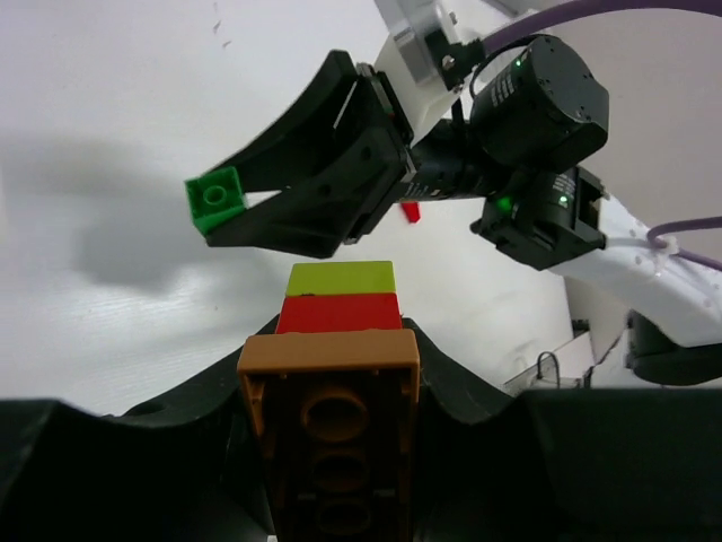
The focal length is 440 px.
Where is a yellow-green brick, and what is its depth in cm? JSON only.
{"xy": [329, 277], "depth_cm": 13.3}
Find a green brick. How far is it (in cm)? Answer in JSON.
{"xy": [217, 198], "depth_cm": 26.4}
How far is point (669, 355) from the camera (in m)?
0.424
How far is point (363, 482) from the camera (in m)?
0.098
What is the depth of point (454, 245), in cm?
67.5
